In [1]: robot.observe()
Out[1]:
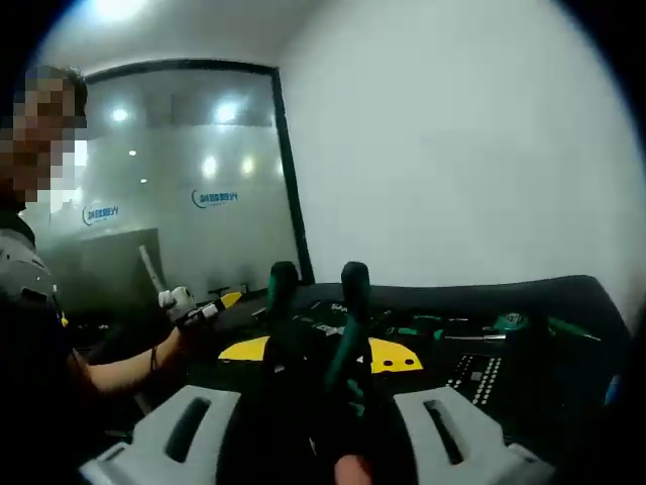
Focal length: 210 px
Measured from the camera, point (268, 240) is 44.1 in away.
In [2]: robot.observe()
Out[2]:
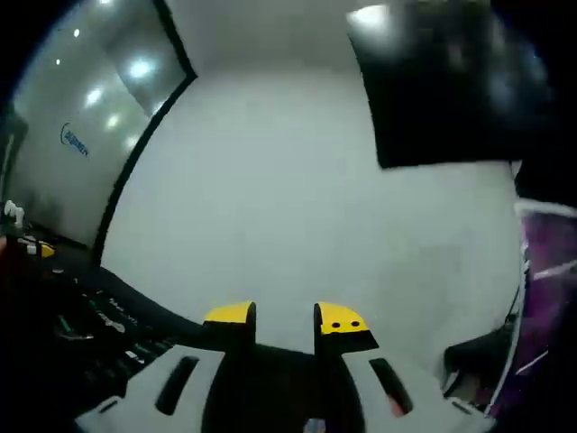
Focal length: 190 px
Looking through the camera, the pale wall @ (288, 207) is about 30.1 in away.
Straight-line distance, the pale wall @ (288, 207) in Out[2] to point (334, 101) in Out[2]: 29.4 in.
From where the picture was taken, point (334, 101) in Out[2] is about 38.5 in away.
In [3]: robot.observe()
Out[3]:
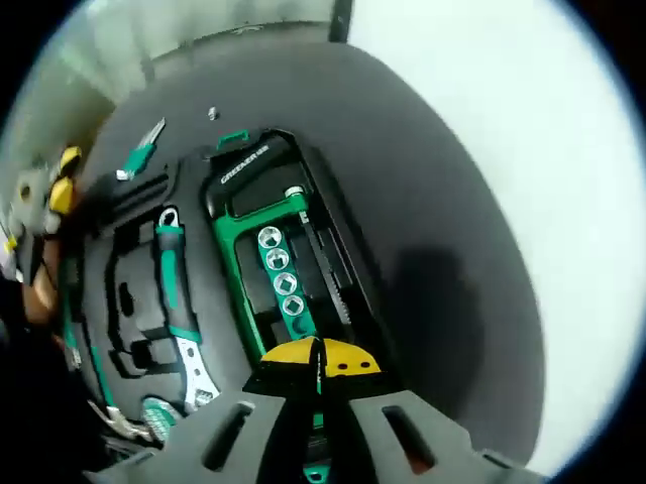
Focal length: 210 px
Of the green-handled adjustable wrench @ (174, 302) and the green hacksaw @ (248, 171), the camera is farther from the green hacksaw.
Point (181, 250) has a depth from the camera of 5.4 in.
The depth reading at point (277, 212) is 6.3 in.
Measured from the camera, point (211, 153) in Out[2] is 34.1 in away.
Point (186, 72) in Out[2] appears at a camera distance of 42.5 in.
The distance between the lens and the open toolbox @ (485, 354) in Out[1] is 6.7 in.
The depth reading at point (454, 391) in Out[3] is 5.2 in.
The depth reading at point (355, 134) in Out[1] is 30.9 in.
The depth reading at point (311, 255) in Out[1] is 46.6 in.
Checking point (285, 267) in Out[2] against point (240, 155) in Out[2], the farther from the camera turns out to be point (240, 155) in Out[2].
